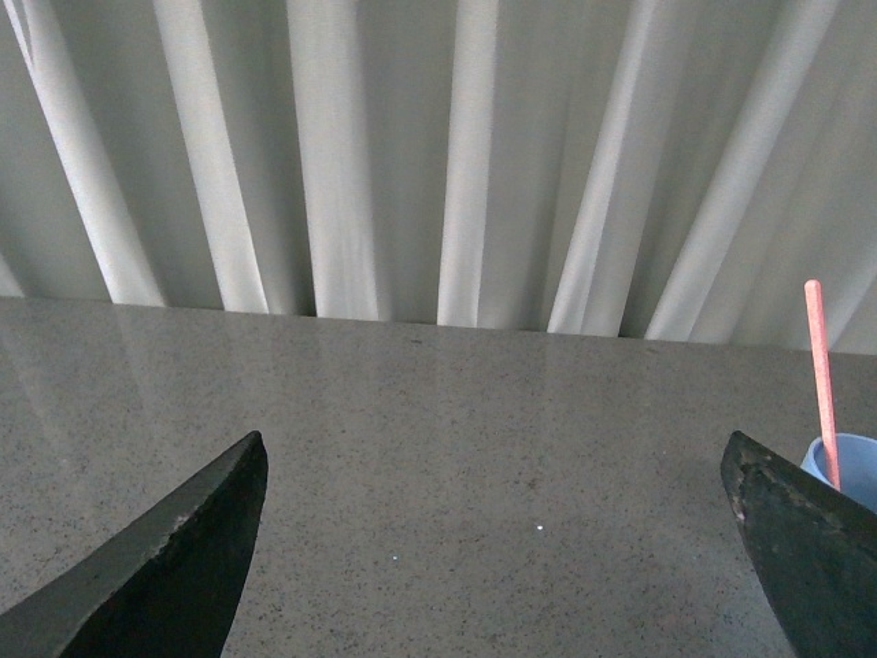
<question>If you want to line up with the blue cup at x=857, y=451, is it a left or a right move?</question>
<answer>right</answer>
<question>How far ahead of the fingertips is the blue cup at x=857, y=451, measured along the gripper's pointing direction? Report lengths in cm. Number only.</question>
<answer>20.5</answer>
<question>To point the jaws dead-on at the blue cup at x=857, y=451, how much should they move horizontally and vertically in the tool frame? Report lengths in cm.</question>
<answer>28.0 right, then 18.5 down</answer>
